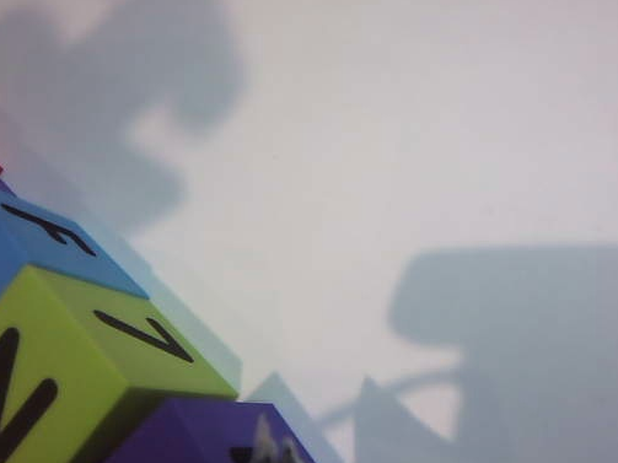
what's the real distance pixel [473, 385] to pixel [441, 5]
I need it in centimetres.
around 12.3 centimetres
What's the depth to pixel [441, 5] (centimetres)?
around 18.6 centimetres
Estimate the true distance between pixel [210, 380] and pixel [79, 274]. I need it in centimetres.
around 4.9 centimetres
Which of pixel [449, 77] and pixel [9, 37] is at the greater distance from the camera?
pixel [9, 37]
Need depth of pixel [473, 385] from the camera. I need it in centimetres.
around 14.6 centimetres
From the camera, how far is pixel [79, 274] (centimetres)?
around 16.6 centimetres
